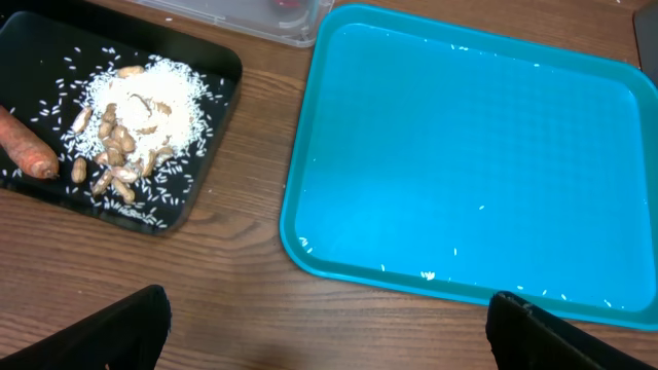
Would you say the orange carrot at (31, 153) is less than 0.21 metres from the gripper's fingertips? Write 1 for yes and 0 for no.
0
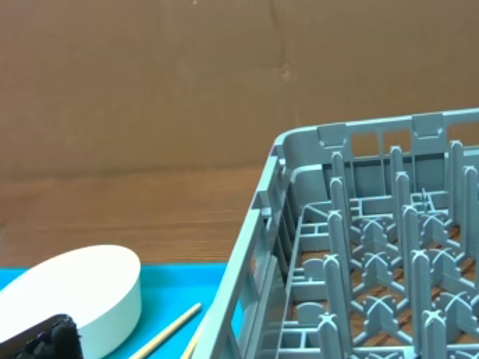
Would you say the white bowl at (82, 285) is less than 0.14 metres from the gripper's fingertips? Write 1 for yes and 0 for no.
0
